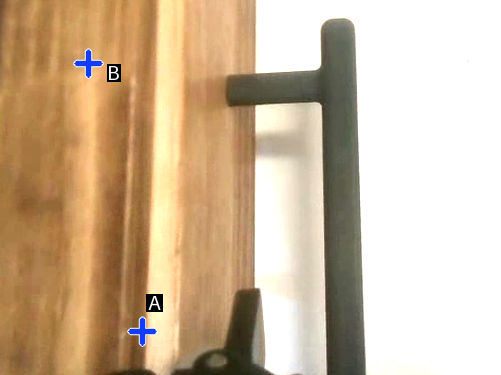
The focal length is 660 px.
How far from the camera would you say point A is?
Approx. 207 millimeters.
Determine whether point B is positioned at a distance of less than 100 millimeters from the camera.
No.
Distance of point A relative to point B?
Approx. 90 millimeters.
